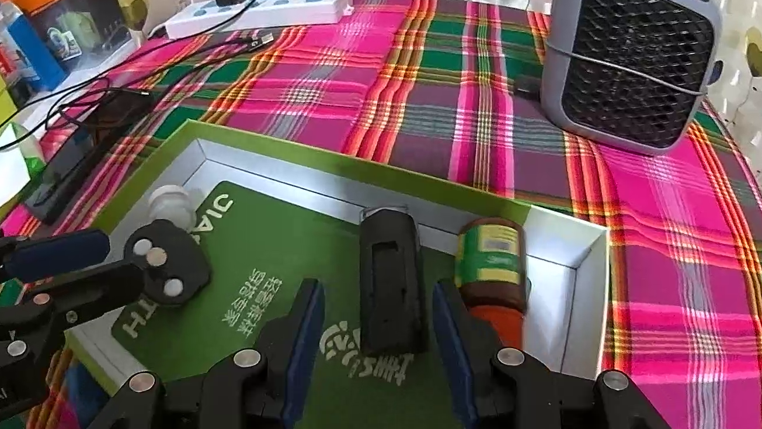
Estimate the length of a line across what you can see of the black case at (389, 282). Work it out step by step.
Actual size ~ 2.6 cm
Edges: (359, 283), (423, 281)
Size in pixels = sqrt((423 - 359)**2 + (283 - 281)**2) = 64 px
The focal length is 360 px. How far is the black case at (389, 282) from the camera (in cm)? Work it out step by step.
Depth = focal length * actual size / size in pixels = 360 * 2.6 / 64 = 14.6 cm
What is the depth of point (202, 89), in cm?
29.3
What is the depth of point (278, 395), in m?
0.069
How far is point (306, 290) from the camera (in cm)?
10.7
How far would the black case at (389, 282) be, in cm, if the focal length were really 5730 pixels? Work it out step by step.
Depth = focal length * actual size / size in pixels = 5730 * 2.6 / 64 = 232.8 cm
